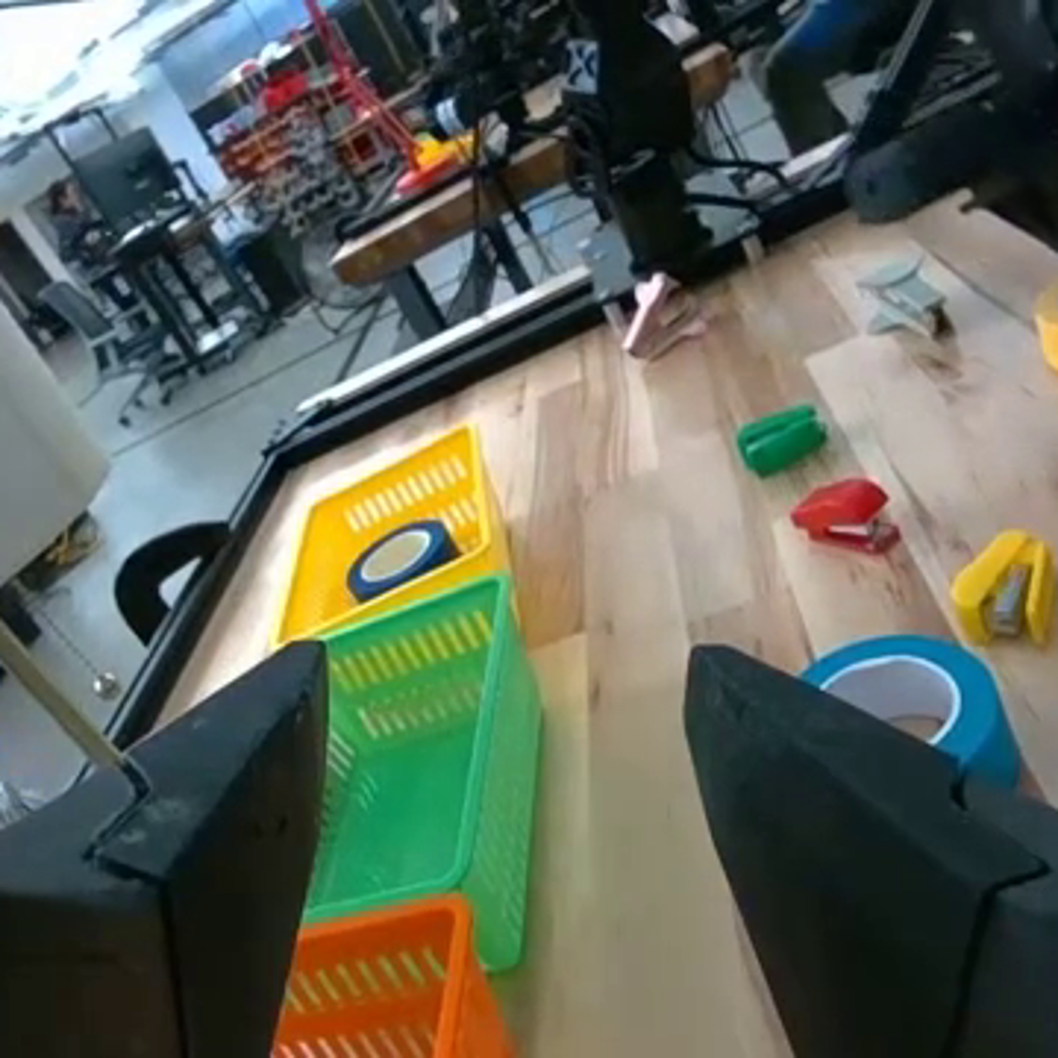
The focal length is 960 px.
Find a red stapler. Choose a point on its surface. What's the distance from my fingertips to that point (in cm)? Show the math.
Where the fingertips would meet: at (527, 704), depth ≈ 11.0 cm
Red stapler: at (844, 521), depth ≈ 36.9 cm
Ahead = object depth − fingertip depth = 36.9 − 11.0 = 25.9 cm
Right of the fingertips ≈ 14.8 cm
Down from the fingertips ≈ -2.6 cm
Straight-line distance = √(ahead² + right² + down²) = √(25.9² + 14.8² + (-2.6)²) = 29.9 cm
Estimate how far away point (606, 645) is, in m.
0.410
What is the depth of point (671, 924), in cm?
28.2
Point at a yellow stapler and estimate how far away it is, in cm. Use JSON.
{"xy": [1000, 583], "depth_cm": 30.4}
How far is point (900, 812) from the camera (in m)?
0.067
